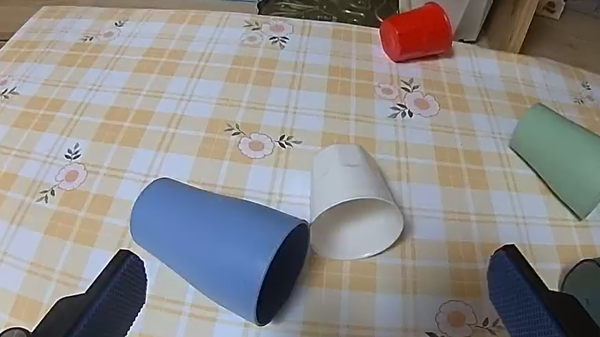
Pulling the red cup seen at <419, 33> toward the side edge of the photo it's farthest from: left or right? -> Left.
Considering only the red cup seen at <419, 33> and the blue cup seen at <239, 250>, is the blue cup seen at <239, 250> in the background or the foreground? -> The foreground.
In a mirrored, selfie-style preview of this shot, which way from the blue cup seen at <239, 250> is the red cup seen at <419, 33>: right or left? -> Left.
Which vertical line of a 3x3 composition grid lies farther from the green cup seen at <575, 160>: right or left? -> Left.
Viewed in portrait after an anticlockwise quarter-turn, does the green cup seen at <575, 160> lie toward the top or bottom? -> Top.
